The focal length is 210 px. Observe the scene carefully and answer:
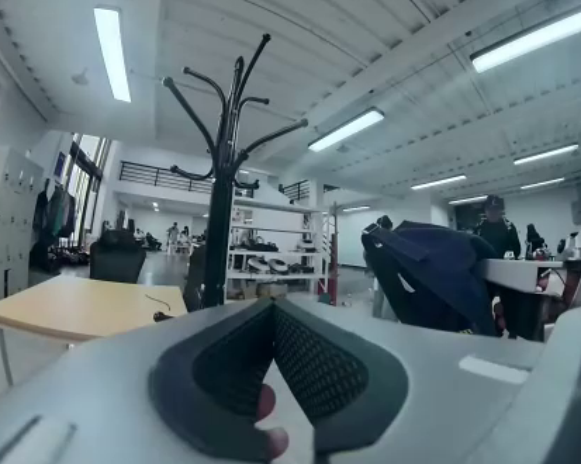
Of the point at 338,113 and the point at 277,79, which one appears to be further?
the point at 338,113

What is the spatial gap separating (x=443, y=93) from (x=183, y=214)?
17.517 feet

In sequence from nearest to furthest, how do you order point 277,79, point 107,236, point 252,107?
point 107,236, point 277,79, point 252,107

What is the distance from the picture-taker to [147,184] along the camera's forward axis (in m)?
3.98

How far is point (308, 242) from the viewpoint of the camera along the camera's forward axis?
4196mm

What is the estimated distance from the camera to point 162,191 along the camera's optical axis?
410.5cm

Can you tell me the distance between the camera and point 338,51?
1.46 meters

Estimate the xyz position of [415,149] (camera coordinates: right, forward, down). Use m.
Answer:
(2.224, 3.274, -1.370)

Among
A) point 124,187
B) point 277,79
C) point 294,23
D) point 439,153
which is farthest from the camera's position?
point 124,187

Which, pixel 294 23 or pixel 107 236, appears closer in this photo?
pixel 294 23

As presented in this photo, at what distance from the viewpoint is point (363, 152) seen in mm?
3508

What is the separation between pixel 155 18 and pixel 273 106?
1.64 meters

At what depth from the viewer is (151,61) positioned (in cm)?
128.8

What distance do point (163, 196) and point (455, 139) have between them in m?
5.66

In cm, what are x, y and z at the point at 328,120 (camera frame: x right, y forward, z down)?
(53.5, 258.6, -148.8)

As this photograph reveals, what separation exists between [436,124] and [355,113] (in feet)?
4.09

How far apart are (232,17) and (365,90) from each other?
1.39 meters

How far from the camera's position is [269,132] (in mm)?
2977

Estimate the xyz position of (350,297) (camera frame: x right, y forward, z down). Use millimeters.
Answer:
(1240, 4312, 1357)

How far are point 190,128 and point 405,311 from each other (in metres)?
3.49

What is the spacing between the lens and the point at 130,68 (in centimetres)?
136.4

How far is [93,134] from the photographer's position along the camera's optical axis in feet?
7.95

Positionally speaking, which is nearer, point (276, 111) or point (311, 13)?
point (311, 13)
